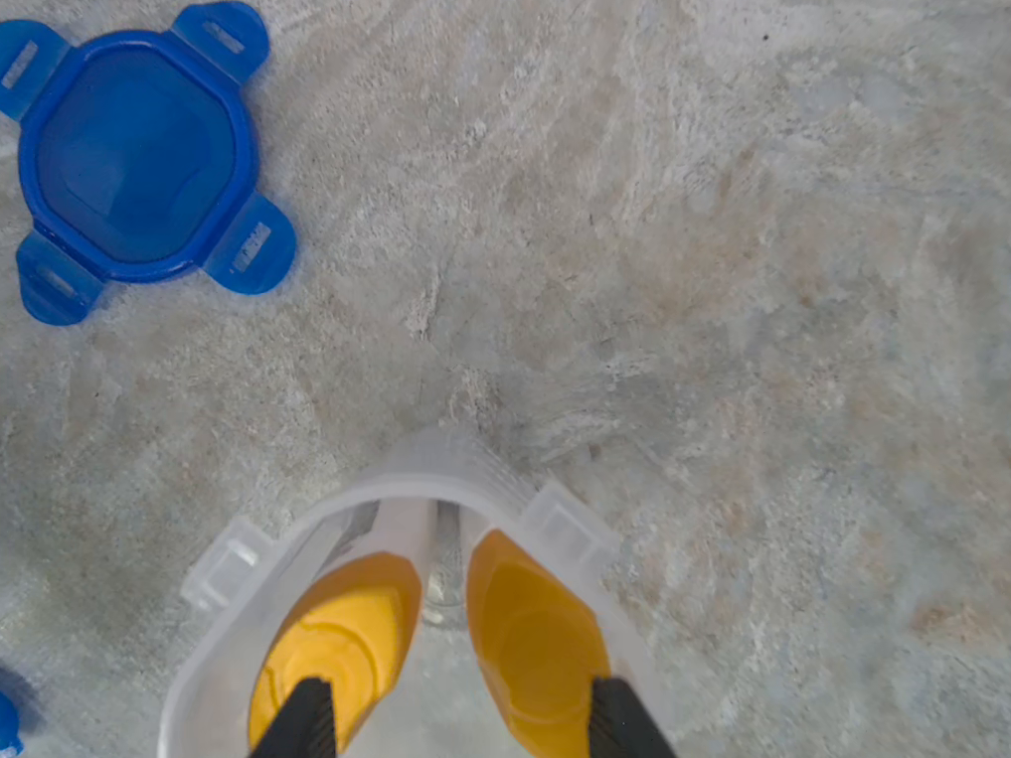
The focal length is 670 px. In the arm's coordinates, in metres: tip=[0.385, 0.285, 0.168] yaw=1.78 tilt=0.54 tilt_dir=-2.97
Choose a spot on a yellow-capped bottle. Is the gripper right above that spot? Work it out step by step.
Yellow-capped bottle: pixel (347, 628)
Where the gripper would land: (474, 631)
Offset right in the image ≈ -0.023 m
Offset up in the image ≈ 0.001 m
Image right, in the arm's axes = (cos(yaw), sin(yaw)) = (cos(1.78), sin(1.78)) = (-0.208, 0.978)
Image up, in the arm's axes = (-sin(yaw), cos(yaw)) = (-0.978, -0.208)
Move = offset right × image right + offset up × image up = -0.023 × (-0.208, 0.978) + 0.001 × (-0.978, -0.208) = (0.004, -0.023) m
Target = tip + move = (0.385, 0.285) + (0.004, -0.023) = (0.389, 0.262) m
Length of the move = √(0.004² + (-0.023)²) = 0.023 m
Lined up (within 0.02 m)? 0.023 ≥ 0.02, so no
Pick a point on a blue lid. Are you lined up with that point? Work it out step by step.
Blue lid: pixel (148, 206)
Where the gripper would land: (474, 631)
Offset right in the image ≈ -0.118 m
Offset up in the image ≈ 0.104 m
Image right, in the arm's axes = (cos(yaw), sin(yaw)) = (cos(1.78), sin(1.78)) = (-0.208, 0.978)
Image up, in the arm's axes = (-sin(yaw), cos(yaw)) = (-0.978, -0.208)
Move = offset right × image right + offset up × image up = -0.118 × (-0.208, 0.978) + 0.104 × (-0.978, -0.208) = (-0.077, -0.137) m
Target = tip + move = (0.385, 0.285) + (-0.077, -0.137) = (0.308, 0.148) m
Length of the move = √((-0.077)² + (-0.137)²) = 0.157 m
Lined up (within 0.02 m)? 0.157 ≥ 0.02, so no
